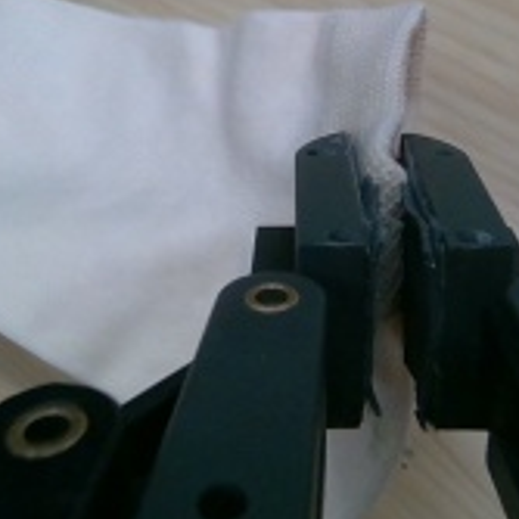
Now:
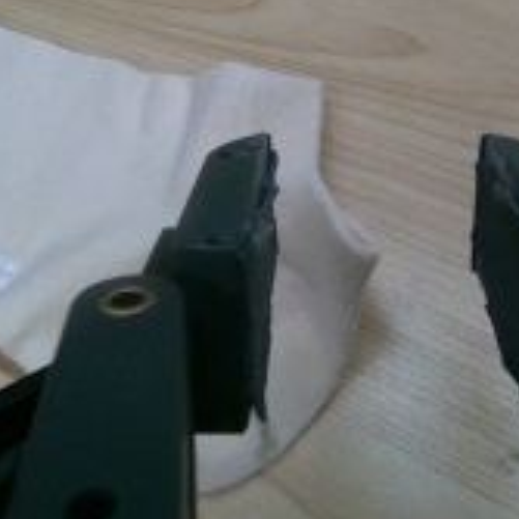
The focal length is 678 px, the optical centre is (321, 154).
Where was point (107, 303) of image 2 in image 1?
on the gripper
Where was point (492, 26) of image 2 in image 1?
out of view
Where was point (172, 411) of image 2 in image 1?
on the gripper
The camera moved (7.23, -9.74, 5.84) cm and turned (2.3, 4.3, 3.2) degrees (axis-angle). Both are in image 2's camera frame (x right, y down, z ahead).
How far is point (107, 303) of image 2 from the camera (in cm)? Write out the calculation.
Match in image 1: it moves with the camera, so can't triangulate
Depth ~ 6.8 cm
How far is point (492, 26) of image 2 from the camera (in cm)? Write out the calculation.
Match in image 1: out of view, so can't triangulate
Depth ~ 18.2 cm
